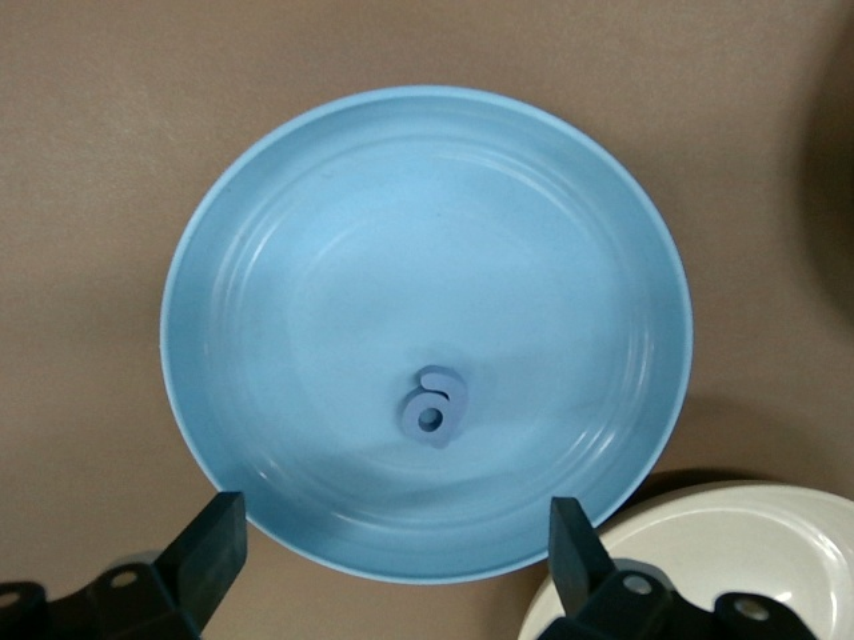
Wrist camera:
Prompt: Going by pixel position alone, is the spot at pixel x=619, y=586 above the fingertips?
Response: no

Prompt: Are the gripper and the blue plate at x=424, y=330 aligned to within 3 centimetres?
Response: no

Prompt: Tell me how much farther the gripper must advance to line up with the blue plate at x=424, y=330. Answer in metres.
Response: 0.05 metres

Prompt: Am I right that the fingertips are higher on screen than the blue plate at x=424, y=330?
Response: no

